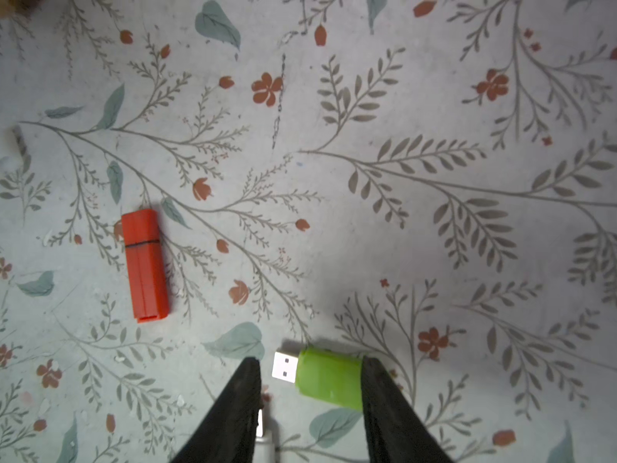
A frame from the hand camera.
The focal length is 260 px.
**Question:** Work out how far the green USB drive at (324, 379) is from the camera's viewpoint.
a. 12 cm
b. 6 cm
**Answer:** a

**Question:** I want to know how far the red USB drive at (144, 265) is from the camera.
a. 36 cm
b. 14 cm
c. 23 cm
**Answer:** b

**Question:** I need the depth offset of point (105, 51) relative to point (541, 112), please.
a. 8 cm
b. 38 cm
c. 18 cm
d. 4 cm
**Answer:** d

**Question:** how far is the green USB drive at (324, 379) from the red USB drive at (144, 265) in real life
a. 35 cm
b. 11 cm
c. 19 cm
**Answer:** b

